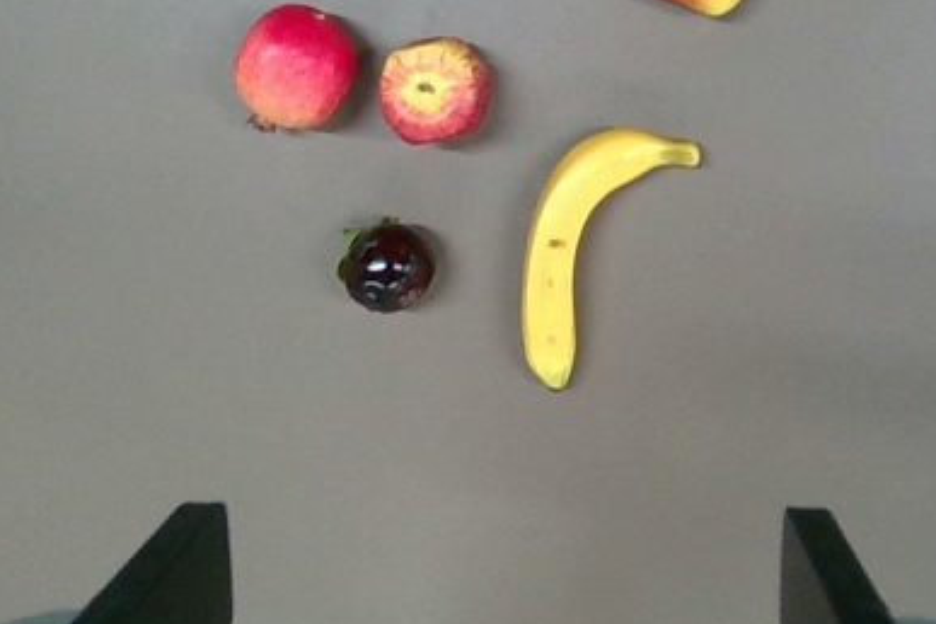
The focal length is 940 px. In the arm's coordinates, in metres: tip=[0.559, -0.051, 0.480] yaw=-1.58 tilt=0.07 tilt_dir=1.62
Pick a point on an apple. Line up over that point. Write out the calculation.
Apple: pixel (436, 83)
Going straight down, the gripper lands at: (599, 226)
Gap right in the image ≈ -0.097 m
Gap up in the image ≈ 0.097 m
Image right, in the arm's axes = (cos(yaw), sin(yaw)) = (cos(-1.58), sin(-1.58)) = (-0.009, -1.000)
Image up, in the arm's axes = (-sin(yaw), cos(yaw)) = (1.000, -0.009)
Move = gap right * image right + gap up * image up = -0.097 * (-0.009, -1.000) + 0.097 * (1.000, -0.009) = (0.098, 0.096) m
Target = tip + move = (0.559, -0.051) + (0.098, 0.096) = (0.657, 0.045) m
Distance to move = sqrt(0.098^2 + 0.096^2) = 0.137 m
Already lined up (within 0.02 m)? 0.137 >= 0.02, so no
